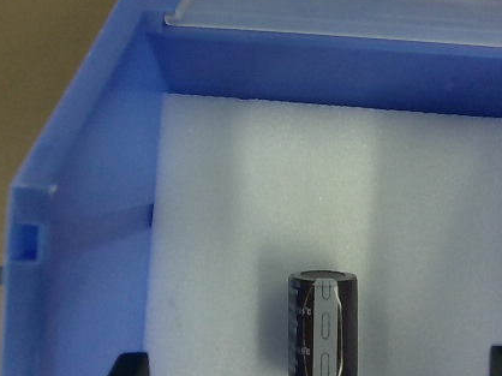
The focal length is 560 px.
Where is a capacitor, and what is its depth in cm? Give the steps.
Location: (321, 294)
Edge pixels: (288, 338), (357, 338)
Span in pixels = 357 − 288 = 69 px
Physical span ≈ 3.0 cm
Depth = focal length × physical span / span in pixels = 560 × 3.0 / 69 = 24.3 cm
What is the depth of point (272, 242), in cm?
27.1
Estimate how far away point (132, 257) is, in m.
0.247
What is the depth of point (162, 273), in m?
0.273
